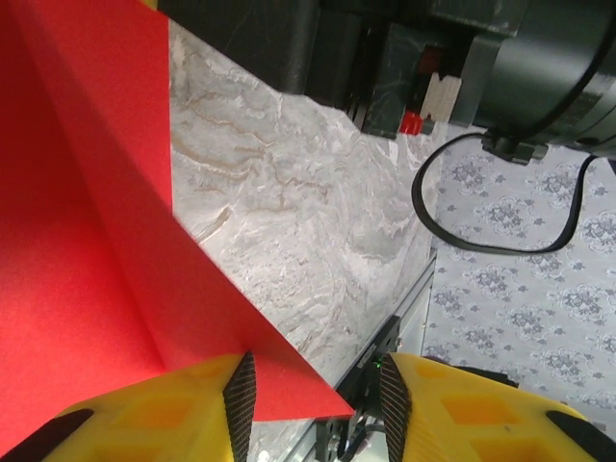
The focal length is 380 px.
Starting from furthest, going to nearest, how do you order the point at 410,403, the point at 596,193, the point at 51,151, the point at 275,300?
the point at 596,193
the point at 275,300
the point at 51,151
the point at 410,403

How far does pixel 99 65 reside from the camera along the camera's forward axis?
0.11m

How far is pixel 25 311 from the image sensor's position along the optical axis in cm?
10.9

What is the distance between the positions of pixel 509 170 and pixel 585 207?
10.8cm

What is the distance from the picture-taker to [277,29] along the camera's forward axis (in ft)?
0.27

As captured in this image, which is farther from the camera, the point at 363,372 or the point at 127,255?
the point at 363,372

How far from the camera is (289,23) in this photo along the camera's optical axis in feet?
0.27

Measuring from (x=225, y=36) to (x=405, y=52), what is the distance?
0.130ft

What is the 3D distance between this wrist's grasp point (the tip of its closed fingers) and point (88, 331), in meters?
0.08

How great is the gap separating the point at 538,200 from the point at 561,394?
0.32 meters

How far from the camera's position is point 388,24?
0.08 m

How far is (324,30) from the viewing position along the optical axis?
8.6cm

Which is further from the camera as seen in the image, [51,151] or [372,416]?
[372,416]

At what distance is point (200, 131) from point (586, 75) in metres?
0.13

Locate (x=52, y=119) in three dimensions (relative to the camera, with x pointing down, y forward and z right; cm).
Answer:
(-3.2, 10.5, -7.3)

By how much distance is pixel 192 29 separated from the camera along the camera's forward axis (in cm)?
8.3

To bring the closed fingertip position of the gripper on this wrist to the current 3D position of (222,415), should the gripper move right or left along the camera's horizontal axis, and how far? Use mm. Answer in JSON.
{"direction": "left", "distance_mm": 17}

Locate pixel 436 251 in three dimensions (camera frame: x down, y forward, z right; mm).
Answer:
(35, 651, 213)

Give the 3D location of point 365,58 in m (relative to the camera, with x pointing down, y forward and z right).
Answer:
(-0.040, 0.088, 0.012)

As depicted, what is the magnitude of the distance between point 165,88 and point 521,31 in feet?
0.37

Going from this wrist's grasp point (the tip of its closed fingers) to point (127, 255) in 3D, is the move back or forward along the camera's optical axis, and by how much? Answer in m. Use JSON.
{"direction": "forward", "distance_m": 0.031}

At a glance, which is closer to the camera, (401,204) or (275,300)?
(275,300)

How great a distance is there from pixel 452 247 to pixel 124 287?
0.59 m

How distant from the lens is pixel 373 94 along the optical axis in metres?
0.08

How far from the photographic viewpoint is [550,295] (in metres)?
0.57

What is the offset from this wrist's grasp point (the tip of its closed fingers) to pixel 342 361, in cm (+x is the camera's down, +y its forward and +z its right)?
(8.7, 26.3, 2.6)

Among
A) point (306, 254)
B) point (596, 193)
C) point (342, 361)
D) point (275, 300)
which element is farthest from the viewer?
point (596, 193)
